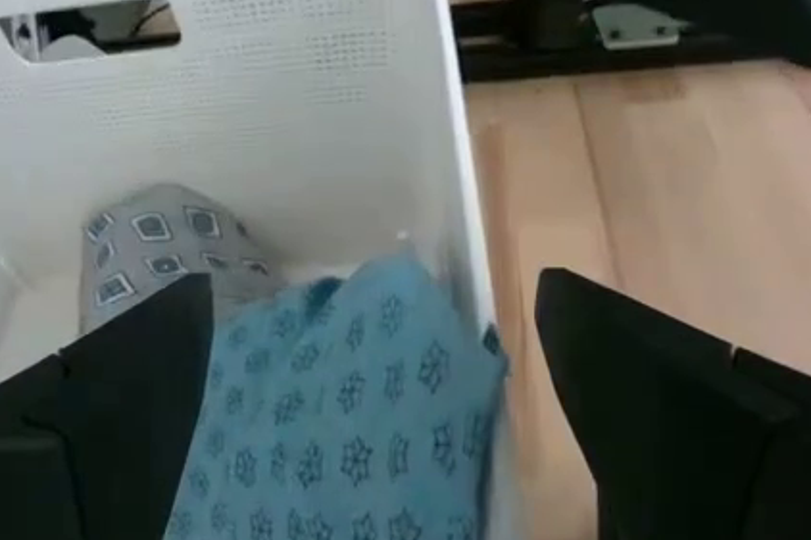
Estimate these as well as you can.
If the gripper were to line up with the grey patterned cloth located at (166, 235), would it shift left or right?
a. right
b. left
b.
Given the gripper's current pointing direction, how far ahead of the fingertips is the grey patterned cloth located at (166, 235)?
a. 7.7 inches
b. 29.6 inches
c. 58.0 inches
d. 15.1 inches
a.
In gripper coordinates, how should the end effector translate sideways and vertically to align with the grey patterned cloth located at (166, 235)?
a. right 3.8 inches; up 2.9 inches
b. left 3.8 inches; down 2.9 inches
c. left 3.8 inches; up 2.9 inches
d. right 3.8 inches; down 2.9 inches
b.
